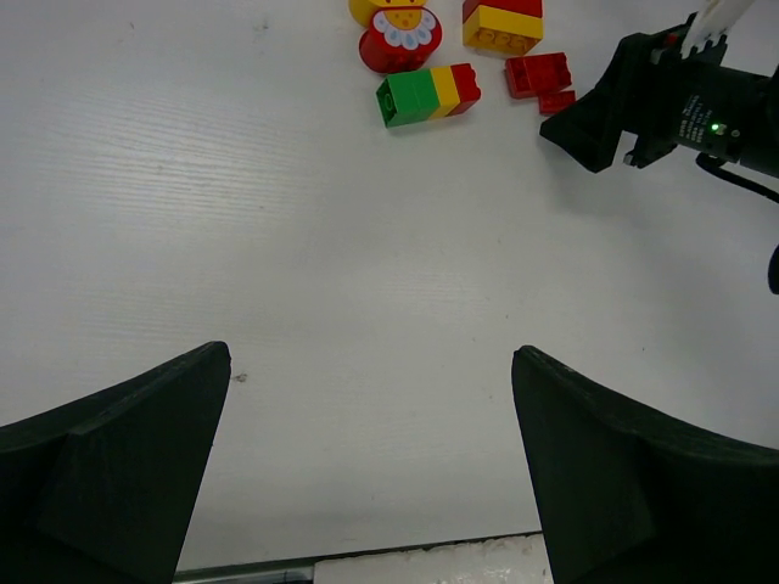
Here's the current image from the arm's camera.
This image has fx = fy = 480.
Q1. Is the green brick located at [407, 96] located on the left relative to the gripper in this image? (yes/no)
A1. no

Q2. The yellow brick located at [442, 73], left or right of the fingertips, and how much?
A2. 5.1 centimeters to the right

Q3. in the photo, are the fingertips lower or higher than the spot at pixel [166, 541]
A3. higher

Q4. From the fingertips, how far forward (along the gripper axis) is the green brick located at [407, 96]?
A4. approximately 27.8 centimeters

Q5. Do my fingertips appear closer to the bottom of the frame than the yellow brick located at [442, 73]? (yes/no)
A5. yes

